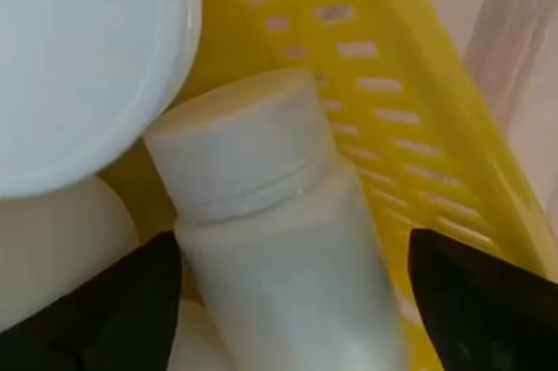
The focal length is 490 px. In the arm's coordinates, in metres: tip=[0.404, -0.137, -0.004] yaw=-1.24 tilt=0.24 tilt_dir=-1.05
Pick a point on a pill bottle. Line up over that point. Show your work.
Pill bottle: pixel (279, 278)
Going straight down, the gripper lands at: (291, 244)
Offset right in the picture ~ -0.008 m
Offset up in the picture ~ 0.006 m (measured in the arm's xy plane; from this camera angle, the point appears below the landing spot)
Picture right, in the arm's axes = (cos(yaw), sin(yaw)) = (cos(-1.24), sin(-1.24)) = (0.325, -0.946)
Picture up, in the arm's axes = (-sin(yaw), cos(yaw)) = (0.946, 0.325)
Move = offset right * picture right + offset up * picture up = -0.008 * (0.325, -0.946) + 0.006 * (0.946, 0.325) = (0.003, 0.010) m
Target = tip + move = (0.404, -0.137) + (0.003, 0.010) = (0.407, -0.127) m
Length of the move = sqrt(0.003**2 + 0.010**2) = 0.010 m
Lined up before the move (within 0.02 m)? 0.010 < 0.02, so yes
